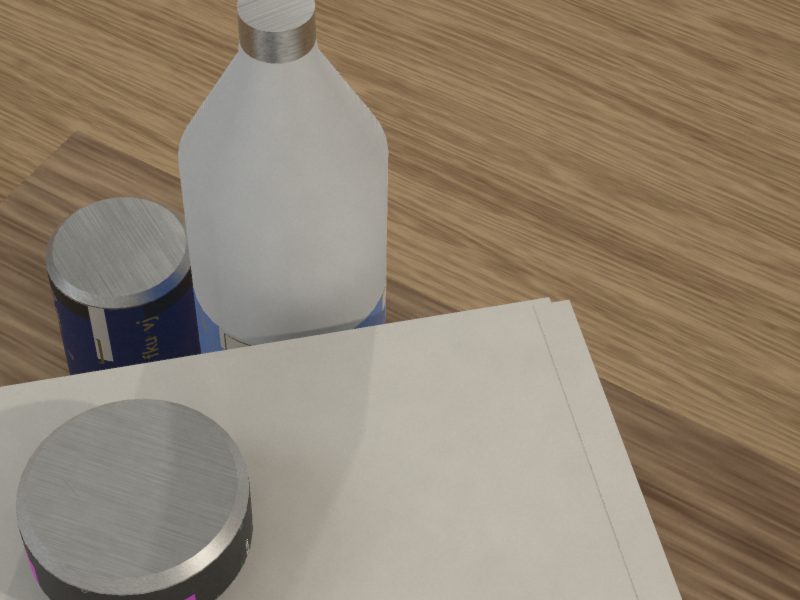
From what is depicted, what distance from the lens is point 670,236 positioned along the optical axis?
180.6 centimetres

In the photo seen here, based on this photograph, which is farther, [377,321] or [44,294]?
[44,294]

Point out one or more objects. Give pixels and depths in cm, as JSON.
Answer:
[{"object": "can", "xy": [136, 505], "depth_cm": 60.2}]

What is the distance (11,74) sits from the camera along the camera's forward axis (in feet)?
6.406

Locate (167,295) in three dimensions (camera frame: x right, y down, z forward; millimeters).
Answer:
(-114, -2, 814)

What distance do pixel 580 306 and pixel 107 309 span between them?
99.1 cm

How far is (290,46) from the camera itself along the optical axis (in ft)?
2.084

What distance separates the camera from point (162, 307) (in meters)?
0.817

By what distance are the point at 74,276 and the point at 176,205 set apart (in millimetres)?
189

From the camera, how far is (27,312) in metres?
0.939

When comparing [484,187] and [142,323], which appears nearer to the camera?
[142,323]

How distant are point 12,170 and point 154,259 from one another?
108.5 cm

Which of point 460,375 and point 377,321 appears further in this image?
point 377,321

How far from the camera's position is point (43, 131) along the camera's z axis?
189.3 cm

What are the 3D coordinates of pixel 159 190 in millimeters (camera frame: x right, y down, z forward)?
(-145, -66, 1002)

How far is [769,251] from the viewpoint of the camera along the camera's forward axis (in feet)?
5.889

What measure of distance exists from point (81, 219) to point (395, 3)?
4.140 feet

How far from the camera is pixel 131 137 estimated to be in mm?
1889
